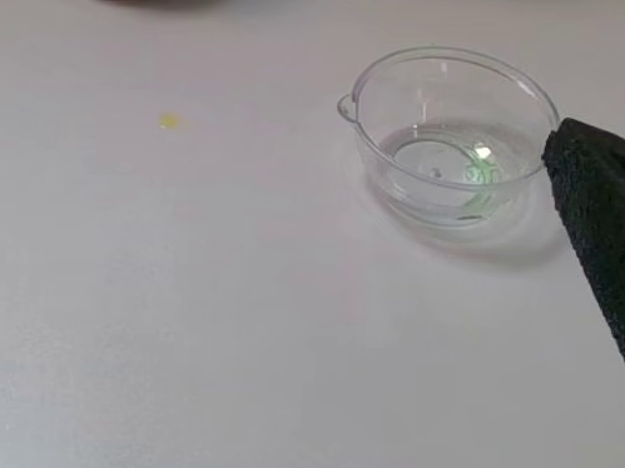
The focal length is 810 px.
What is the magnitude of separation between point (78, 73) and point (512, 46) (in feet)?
0.779

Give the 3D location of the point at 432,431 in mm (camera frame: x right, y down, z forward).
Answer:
(42, 71, 313)

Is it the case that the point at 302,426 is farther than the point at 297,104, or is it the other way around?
the point at 297,104

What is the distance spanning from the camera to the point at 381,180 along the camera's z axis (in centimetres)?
36.6

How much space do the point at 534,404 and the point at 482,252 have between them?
0.071 meters

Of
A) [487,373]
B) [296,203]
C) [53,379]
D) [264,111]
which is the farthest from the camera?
[264,111]

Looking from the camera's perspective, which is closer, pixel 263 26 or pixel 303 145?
pixel 303 145

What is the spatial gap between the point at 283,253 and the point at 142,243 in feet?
0.202

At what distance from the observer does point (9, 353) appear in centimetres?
30.7

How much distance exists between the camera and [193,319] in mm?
328

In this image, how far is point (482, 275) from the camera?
36.0 centimetres

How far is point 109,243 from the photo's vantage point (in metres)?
0.345

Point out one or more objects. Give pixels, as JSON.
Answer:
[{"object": "beaker", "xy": [452, 135]}]

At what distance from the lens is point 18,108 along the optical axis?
0.389 meters

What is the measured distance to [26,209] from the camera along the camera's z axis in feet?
1.152

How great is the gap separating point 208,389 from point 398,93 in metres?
0.173

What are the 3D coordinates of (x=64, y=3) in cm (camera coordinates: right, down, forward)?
(-14.3, -13.4, 44.5)

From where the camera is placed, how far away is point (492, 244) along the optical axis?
372 millimetres
